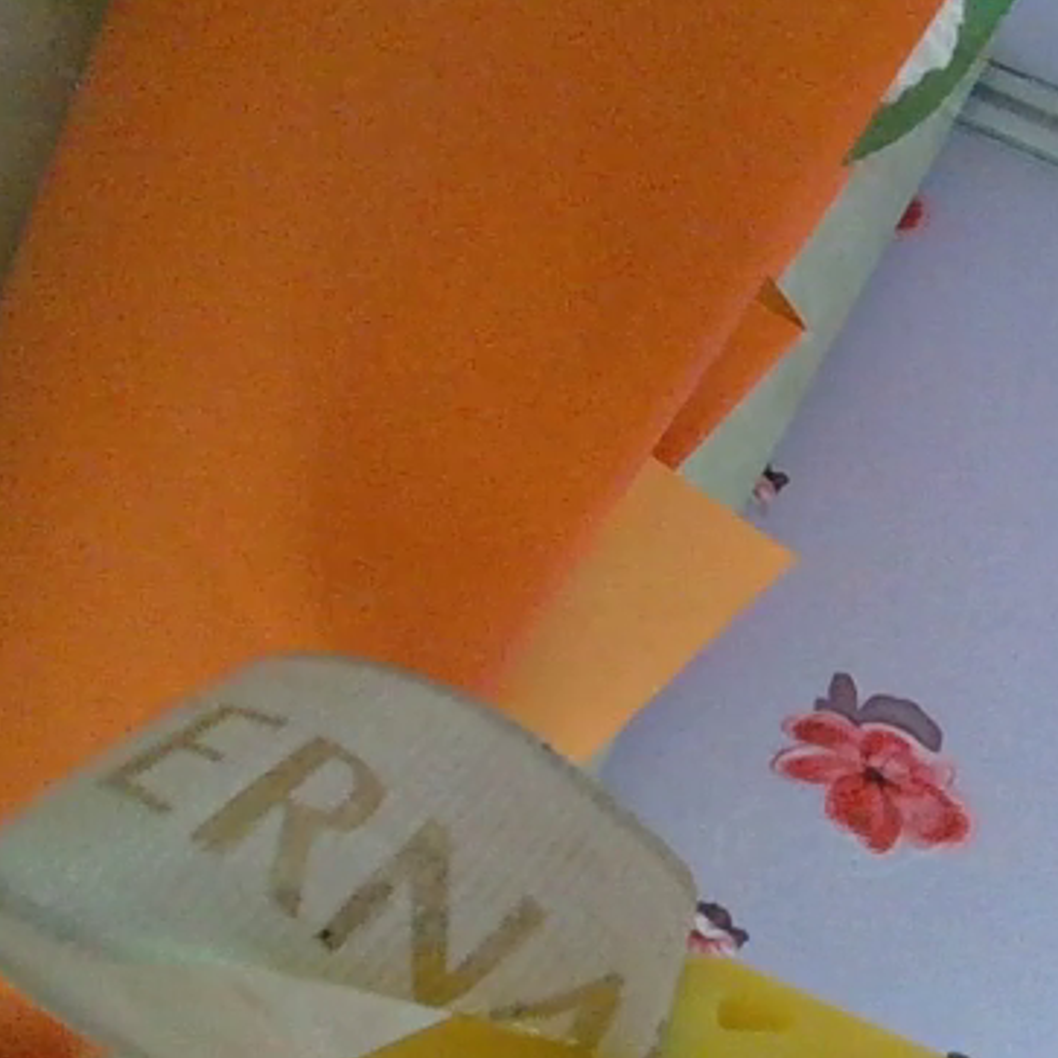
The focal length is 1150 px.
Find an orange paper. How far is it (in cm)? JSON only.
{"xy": [377, 330], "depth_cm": 10.8}
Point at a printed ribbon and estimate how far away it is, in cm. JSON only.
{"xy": [333, 867], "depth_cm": 6.2}
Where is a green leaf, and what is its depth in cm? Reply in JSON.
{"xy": [974, 27], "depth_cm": 15.3}
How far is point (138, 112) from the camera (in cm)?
10.9
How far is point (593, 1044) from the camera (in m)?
0.07
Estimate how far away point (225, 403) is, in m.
0.11
